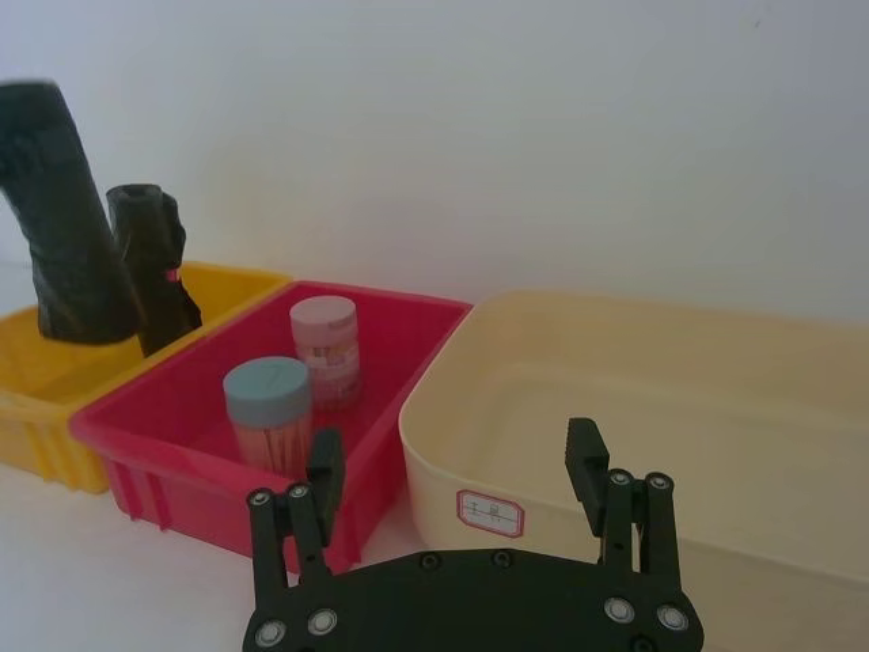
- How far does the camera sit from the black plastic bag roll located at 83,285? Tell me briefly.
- Around 0.333 metres.
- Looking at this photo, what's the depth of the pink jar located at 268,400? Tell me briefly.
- About 0.297 metres from the camera.
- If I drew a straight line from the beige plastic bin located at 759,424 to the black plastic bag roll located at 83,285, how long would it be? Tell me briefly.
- 0.491 metres
